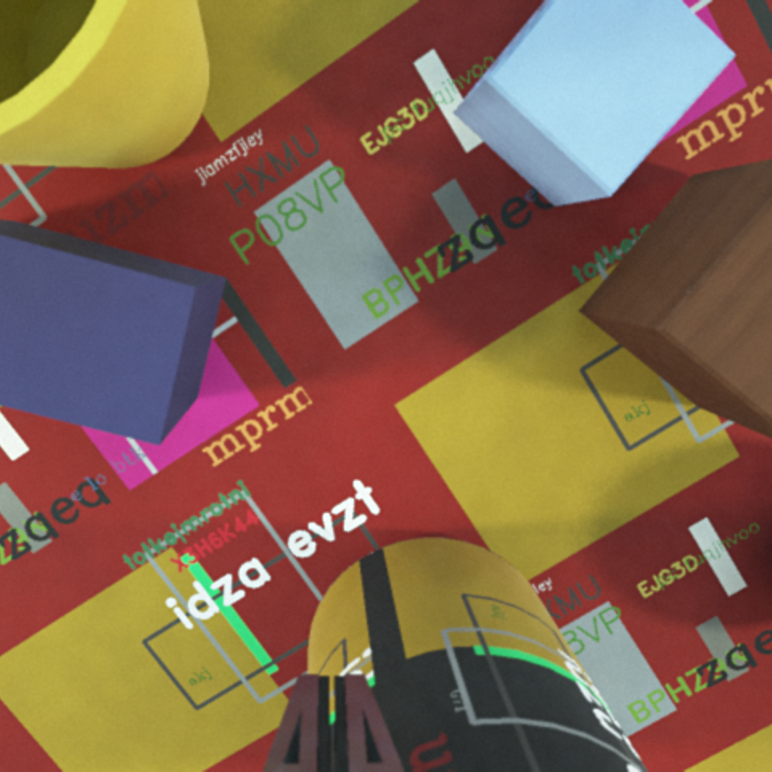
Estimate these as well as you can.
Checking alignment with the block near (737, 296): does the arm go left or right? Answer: Right.
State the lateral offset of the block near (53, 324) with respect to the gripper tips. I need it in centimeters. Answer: Left 5.9 cm.
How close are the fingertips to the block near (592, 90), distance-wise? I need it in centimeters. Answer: ~13.5 cm.
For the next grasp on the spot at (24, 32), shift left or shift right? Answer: Left.
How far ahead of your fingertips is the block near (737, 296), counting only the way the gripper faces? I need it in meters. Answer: ~0.040 m.
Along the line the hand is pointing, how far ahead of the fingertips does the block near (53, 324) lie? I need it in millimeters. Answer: ~37 mm.
